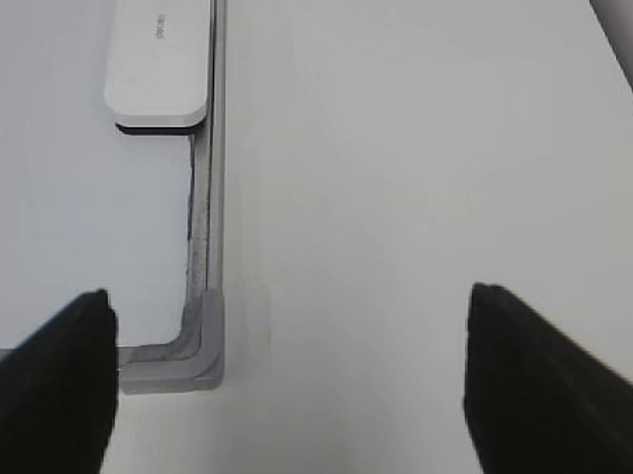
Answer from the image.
closest to lens, the spot at pixel column 265, row 459 or the spot at pixel column 430, row 305 ... The spot at pixel column 265, row 459
far object the spot at pixel column 9, row 466 vs the spot at pixel column 27, row 91 ... The spot at pixel column 27, row 91
the spot at pixel column 395, row 87 distance from lens ... 471 mm
camera-to-spot at pixel column 16, row 453 distance ... 81 mm
distance from camera to the spot at pixel column 565, row 435 ... 87 mm
